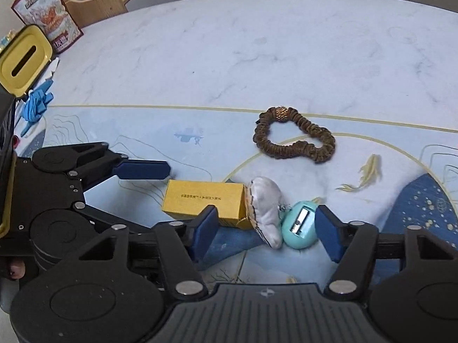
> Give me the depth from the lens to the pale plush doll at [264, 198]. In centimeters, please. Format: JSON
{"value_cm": 18}
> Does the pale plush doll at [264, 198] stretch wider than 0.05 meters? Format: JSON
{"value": false}
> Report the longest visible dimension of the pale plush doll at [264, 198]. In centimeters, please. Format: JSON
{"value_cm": 5}
